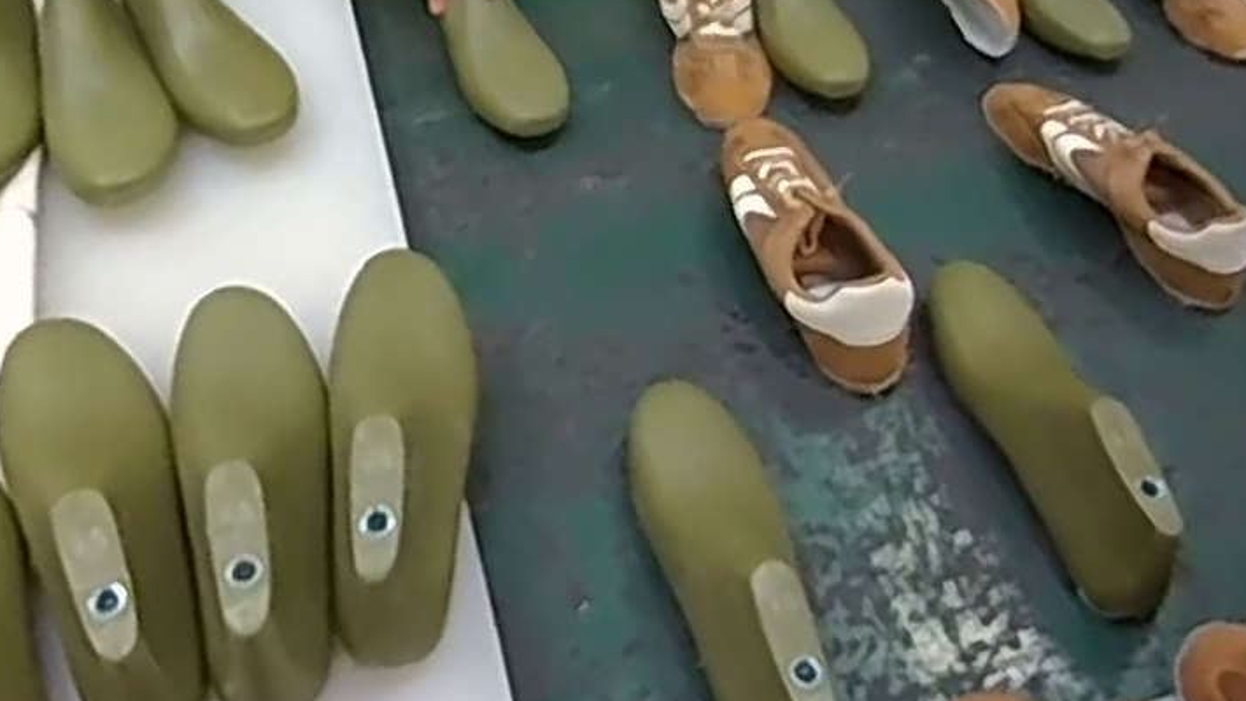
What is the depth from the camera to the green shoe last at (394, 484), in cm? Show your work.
Opposite edges: (402, 249), (402, 664)
Actual size parallel to the image plane ≈ 23.4 cm
Size in pixels = 664 - 249 = 415 px
Focal length ≈ 1230 px
Depth = focal length · actual size / size in pixels = 1230 · 23.4 / 415 = 69.4 cm
